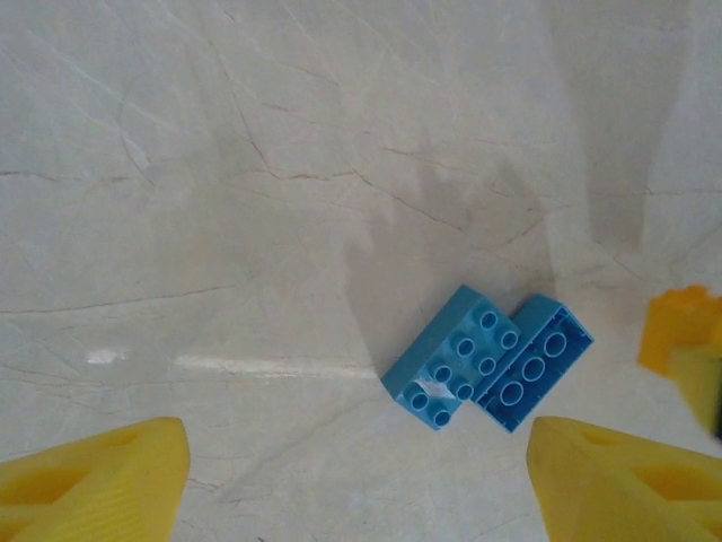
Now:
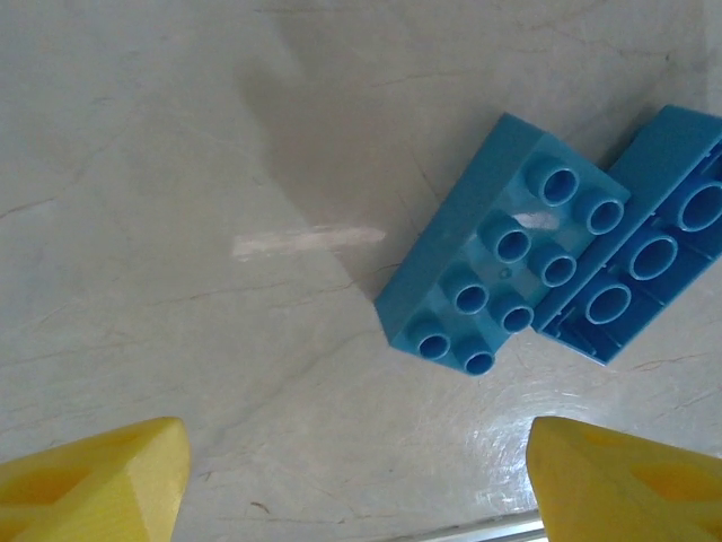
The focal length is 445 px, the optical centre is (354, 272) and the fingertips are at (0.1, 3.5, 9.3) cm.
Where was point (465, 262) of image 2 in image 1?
[440, 354]
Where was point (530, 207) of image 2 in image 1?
[474, 330]
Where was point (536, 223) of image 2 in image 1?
[477, 338]
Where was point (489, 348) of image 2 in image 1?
[448, 409]
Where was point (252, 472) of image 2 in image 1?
[268, 505]
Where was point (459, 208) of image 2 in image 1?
[437, 327]
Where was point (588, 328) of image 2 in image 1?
[501, 407]
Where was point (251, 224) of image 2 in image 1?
[328, 319]
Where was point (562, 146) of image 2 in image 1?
[490, 302]
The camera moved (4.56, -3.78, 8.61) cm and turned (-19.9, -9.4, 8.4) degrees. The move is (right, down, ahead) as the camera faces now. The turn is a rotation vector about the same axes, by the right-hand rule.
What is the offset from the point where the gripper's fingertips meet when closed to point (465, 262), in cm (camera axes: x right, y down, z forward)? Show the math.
Match in image 1: (440, 354)
Lens distortion: small
Corrected for the turn = (440, 354) rotated by (19.9, 9.4, -8.4) degrees = (520, 178)
Parallax in y = 178 − 262 = -84 px
Pixels from centre = 178 − 272 = -94 px
Depth = (focal length × move down − pixels from centre × move ahead) / parallax = (445 × (-3.78) − (-94) × 8.61) / (-84) = (-1682.1 − (-809.34)) / (-84) = -872.76 / (-84) = 10.4 cm
Right of the camera = (x − centre x) × depth / focal length = (465 − 354) × 10.4 / 445 = 2.6 cm
Down from the camera = (y − centre y) × depth / focal length = (262 − 272) × 10.4 / 445 = -0.2 cm
From the fingertips = (right, down, depth) − fingertips = (2.6, -0.2, 10.4) − (0.1, 3.5, 9.3) = (2.5, -3.7, 1.1) cm
Would closing now pinch that exact spot? no
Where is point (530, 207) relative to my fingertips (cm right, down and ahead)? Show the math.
Match in image 1: (474, 330)
Lens distortion: small
Corrected for the turn = (474, 330) rotated by (19.9, 9.4, -8.4) degrees = (557, 147)
Parallax in y = 147 − 207 = -60 px
Pixels from centre = 147 − 272 = -125 px
Depth = (focal length × move down − pixels from centre × move ahead) / parallax = (445 × (-3.78) − (-125) × 8.61) / (-60) = (-1682.1 − (-1076.25)) / (-60) = -605.85 / (-60) = 10.1 cm
Right of the camera = (x − centre x) × depth / focal length = (530 − 354) × 10.1 / 445 = 4.0 cm
Down from the camera = (y − centre y) × depth / focal length = (207 − 272) × 10.1 / 445 = -1.5 cm
From the fingertips = (right, down, depth) − fingertips = (4.0, -1.5, 10.1) − (0.1, 3.5, 9.3) = (3.9, -5.0, 0.8) cm
Would closing now pinch that exact spot? no
